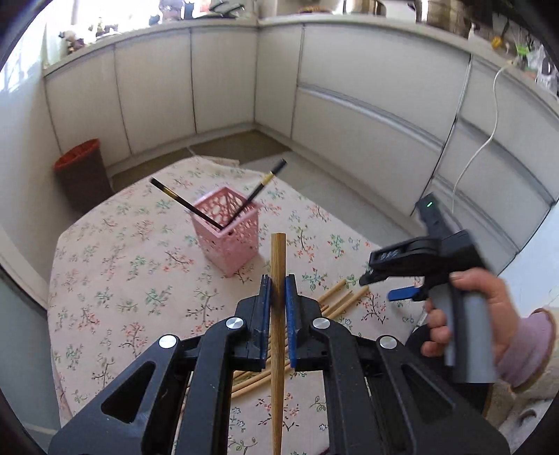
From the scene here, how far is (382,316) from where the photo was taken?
0.29m

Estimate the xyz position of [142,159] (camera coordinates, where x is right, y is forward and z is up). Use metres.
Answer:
(-0.793, 1.011, 0.401)

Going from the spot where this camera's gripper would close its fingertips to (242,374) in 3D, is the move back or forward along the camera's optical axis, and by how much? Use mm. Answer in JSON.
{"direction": "forward", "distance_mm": 91}

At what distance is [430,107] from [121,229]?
2.959ft

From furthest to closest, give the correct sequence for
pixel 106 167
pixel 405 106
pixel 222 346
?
1. pixel 106 167
2. pixel 405 106
3. pixel 222 346

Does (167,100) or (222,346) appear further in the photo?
(167,100)

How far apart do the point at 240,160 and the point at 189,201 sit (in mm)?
722

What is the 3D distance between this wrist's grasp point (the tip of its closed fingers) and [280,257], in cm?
1.7

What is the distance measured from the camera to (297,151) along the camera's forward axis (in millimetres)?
1169

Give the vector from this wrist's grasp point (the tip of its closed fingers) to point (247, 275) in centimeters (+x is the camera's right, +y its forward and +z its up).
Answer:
(-5.0, 19.5, -3.8)

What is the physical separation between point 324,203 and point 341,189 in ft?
0.50

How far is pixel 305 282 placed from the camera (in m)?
0.33

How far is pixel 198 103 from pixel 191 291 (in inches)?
44.29

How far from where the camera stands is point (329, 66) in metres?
0.69

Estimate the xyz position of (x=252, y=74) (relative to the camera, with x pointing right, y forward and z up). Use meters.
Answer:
(-0.166, 1.065, 0.940)

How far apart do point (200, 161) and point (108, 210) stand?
0.28 metres

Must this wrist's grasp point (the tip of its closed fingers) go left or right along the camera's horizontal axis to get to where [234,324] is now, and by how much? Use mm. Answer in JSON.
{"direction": "left", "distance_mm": 17}

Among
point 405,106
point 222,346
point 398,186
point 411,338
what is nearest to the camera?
point 222,346

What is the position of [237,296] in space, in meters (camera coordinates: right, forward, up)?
(-0.061, 0.300, -0.099)

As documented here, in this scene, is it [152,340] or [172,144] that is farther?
[172,144]

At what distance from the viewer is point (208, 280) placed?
1.031 feet

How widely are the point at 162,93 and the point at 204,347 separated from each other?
1222 mm

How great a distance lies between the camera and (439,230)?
17.2 centimetres

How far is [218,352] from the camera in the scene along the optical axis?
0.197 ft

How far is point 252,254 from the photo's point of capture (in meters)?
0.34

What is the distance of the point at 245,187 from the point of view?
485 millimetres
